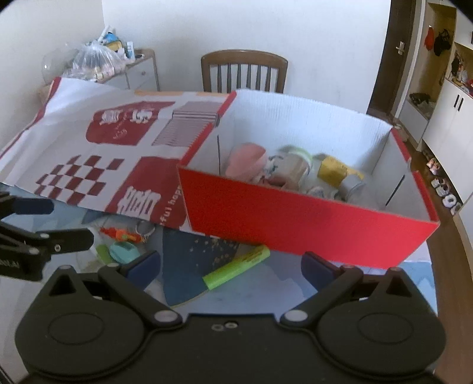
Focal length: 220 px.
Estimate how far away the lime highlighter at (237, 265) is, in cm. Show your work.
Actual size ≈ 8.2 cm
Opposite edges: (205, 284), (268, 248)
Size in pixels = √((268 - 205)² + (284 - 248)²) = 73 px
Depth = focal length · actual size / size in pixels = 220 · 8.2 / 73 = 24.7 cm
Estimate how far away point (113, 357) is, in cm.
3.6
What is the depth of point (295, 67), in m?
1.001
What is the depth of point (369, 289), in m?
0.074
